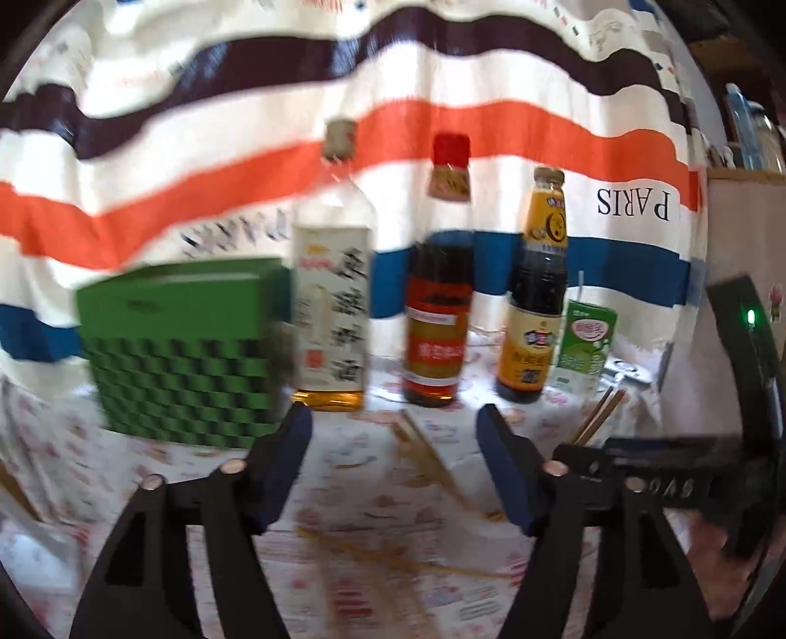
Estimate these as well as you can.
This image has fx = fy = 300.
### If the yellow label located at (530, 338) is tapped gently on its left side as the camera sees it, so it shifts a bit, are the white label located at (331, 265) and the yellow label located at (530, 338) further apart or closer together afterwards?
Further apart.

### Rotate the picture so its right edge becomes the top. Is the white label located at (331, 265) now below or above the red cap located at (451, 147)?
Below.

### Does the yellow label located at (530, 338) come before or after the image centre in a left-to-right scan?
After.

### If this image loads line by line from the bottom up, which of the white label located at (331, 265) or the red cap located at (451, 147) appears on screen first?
The white label.

